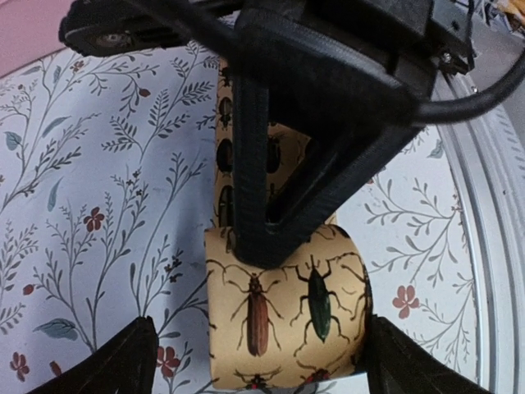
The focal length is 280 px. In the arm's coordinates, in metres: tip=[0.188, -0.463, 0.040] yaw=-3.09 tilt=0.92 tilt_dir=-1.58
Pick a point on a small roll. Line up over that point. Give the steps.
Small roll: pixel (287, 324)
Where the gripper would land: (260, 334)
Gap right in the image ≈ 0.007 m
Gap up in the image ≈ 0.004 m
Image right, in the arm's axes = (cos(yaw), sin(yaw)) = (cos(-3.09), sin(-3.09)) = (-0.999, -0.052)
Image up, in the arm's axes = (-sin(yaw), cos(yaw)) = (0.052, -0.999)
Move = gap right × image right + gap up × image up = 0.007 × (-0.999, -0.052) + 0.004 × (0.052, -0.999) = (-0.007, -0.004) m
Target = tip + move = (0.188, -0.463) + (-0.007, -0.004) = (0.181, -0.467) m
Length of the move = √((-0.007)² + (-0.004)²) = 0.008 m
Lined up already (within 0.02 m)? 0.008 < 0.02, so yes
